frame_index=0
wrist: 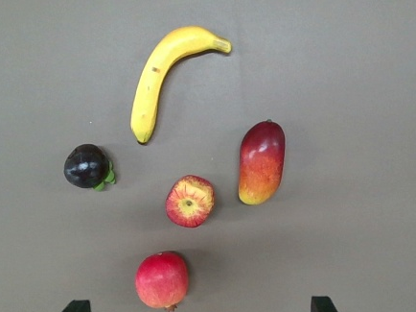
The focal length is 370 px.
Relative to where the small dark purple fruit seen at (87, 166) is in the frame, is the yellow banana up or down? up
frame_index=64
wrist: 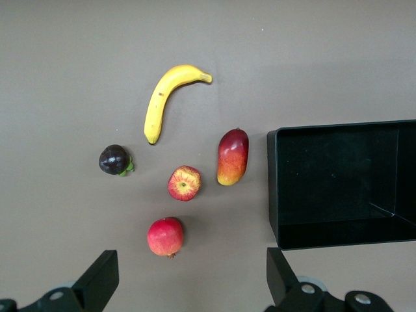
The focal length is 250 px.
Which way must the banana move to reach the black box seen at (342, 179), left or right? right
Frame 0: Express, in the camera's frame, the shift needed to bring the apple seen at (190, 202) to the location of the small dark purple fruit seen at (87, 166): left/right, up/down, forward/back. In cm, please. left 14.1 / up 4.9 / back 0.1
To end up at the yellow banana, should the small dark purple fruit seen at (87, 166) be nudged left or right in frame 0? right
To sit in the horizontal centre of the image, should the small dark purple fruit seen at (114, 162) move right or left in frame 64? right
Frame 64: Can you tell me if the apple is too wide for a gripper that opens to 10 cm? No
